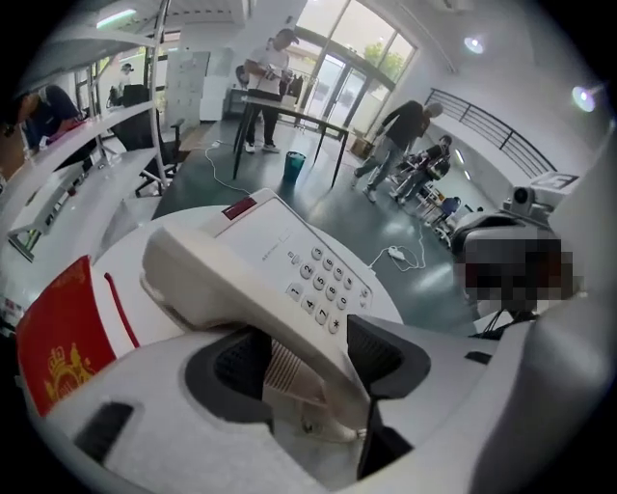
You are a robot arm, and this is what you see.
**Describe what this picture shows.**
A gripper is at the handset of a cream push-button telephone on a round white table, with several people, a dark table and glass doors in the bright room behind.

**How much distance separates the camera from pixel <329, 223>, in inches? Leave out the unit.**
57.0

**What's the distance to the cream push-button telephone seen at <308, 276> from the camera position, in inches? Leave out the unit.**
5.8

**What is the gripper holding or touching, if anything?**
the telephone handset

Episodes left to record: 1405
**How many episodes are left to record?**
1405 episodes

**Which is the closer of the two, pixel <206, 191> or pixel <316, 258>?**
pixel <316, 258>

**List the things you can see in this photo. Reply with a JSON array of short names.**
["telephone", "gripper", "red item with gold crest", "round white table", "people", "dark table", "teal bin", "white shelves", "office chair", "white power strip", "glass doors", "black railing"]

